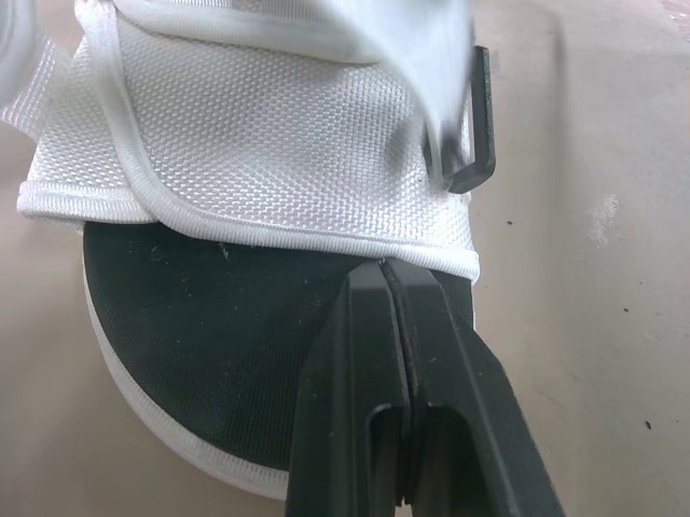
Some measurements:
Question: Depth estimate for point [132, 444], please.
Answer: Around 9.7 cm.

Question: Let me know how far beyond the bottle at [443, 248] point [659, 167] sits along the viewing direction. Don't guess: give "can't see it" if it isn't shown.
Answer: can't see it

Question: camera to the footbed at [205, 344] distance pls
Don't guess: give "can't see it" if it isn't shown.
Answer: Around 8.9 cm.

